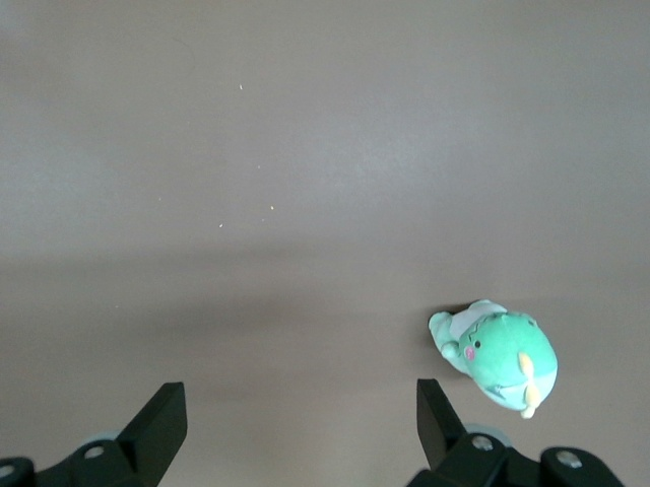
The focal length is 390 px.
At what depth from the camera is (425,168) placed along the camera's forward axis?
1.897ft

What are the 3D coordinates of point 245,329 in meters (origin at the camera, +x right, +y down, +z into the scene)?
(-0.127, 0.130, 0.607)

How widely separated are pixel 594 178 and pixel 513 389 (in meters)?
0.357

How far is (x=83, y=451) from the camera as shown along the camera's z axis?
104 millimetres

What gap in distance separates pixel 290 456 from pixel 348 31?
65.7 cm

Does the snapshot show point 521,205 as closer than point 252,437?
Yes

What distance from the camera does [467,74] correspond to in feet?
1.839

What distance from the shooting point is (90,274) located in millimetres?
592

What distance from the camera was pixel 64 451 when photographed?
0.627 metres

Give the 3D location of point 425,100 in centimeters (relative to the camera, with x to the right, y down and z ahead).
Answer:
(14.0, -20.8, 56.5)

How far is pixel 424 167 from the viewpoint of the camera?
0.578 metres

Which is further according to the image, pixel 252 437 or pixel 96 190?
pixel 252 437

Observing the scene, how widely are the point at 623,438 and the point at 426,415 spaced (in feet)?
2.366

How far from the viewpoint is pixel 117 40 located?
0.546 metres

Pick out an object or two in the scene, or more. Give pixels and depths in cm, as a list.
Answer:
- green plush dinosaur [498, 357]: 43.9 cm

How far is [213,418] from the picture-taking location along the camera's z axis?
0.626 m

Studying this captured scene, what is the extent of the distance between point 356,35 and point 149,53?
293mm
